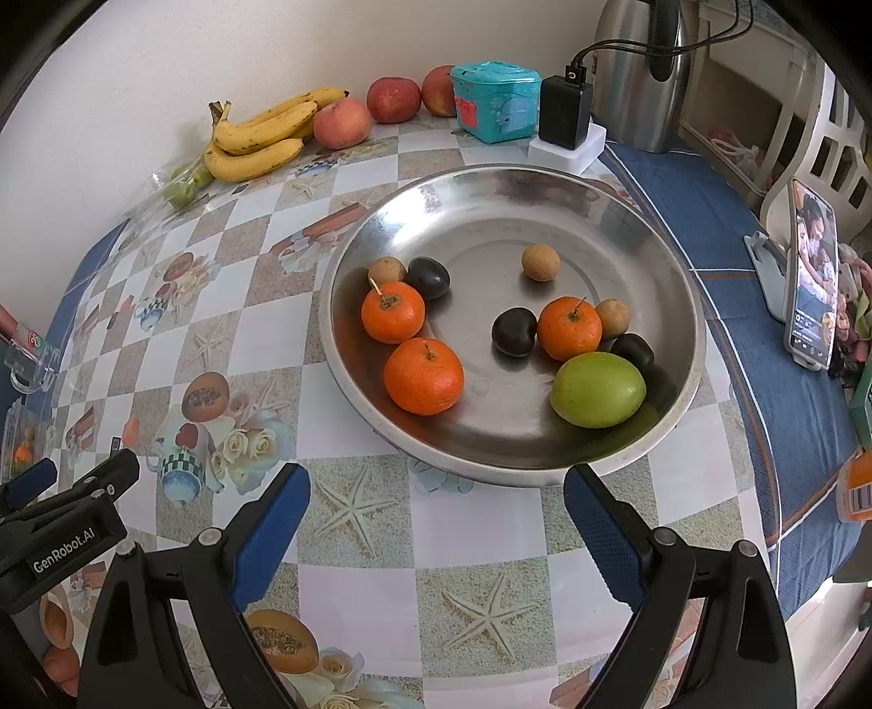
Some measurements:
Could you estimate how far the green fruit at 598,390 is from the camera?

Approx. 14.3 cm.

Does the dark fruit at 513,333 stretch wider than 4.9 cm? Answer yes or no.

No.

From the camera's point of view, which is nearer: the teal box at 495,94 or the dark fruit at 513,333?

The dark fruit.

